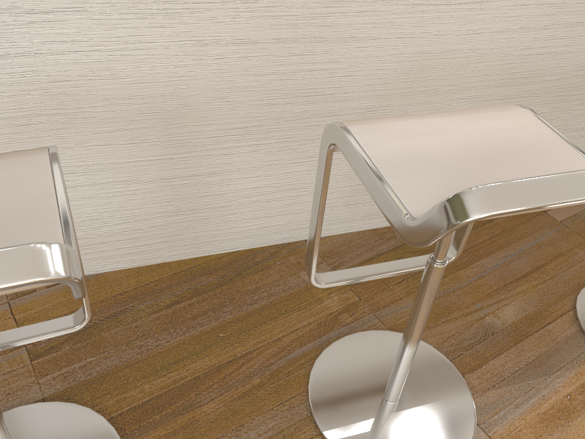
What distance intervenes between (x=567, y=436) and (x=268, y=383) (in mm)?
740

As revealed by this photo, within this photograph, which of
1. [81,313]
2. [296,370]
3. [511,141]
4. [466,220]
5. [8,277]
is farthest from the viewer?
[296,370]

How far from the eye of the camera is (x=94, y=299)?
1606mm

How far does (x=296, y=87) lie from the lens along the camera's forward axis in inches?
58.8

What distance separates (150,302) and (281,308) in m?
0.37

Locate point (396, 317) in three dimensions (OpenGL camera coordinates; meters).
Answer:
(0.30, -0.28, -1.65)

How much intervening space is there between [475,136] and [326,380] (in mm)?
750

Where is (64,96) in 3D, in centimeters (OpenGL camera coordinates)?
(-52, 28, -131)

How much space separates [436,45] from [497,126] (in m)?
0.59

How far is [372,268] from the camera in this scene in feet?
4.49

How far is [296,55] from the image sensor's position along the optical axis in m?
1.43

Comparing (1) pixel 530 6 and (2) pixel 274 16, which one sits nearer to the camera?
(2) pixel 274 16

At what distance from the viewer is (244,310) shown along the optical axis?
1.62 metres

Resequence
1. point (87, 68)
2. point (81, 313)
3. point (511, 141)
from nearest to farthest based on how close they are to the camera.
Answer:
point (511, 141) → point (81, 313) → point (87, 68)

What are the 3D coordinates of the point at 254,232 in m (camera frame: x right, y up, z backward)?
(-0.12, -0.04, -1.78)

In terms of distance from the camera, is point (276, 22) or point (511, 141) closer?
point (511, 141)

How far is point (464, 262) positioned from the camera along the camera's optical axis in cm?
185

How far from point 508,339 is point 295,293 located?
0.62m

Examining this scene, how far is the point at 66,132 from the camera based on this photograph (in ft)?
4.49

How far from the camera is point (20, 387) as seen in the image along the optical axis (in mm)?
1379

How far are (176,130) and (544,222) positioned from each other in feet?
4.44

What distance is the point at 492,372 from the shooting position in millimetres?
1527
